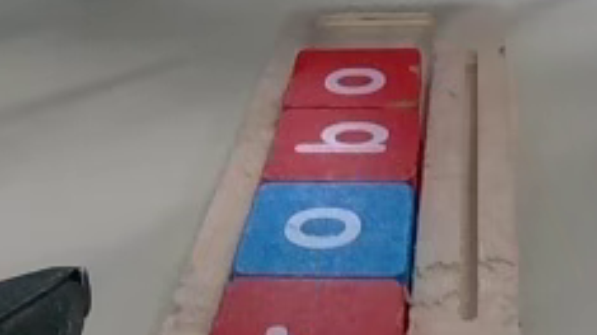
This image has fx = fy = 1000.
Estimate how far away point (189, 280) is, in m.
0.173
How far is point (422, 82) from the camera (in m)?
0.230
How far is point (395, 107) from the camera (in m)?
0.214
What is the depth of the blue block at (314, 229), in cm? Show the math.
Physical size ≈ 3.0 cm
Edge pixels: (248, 227), (413, 232)
Size in the image = √((413 - 248)² + (232 - 227)²) = 165 px
Depth = focal length · physical size / size in the image = 1000 · 3.0 / 165 = 18.2 cm
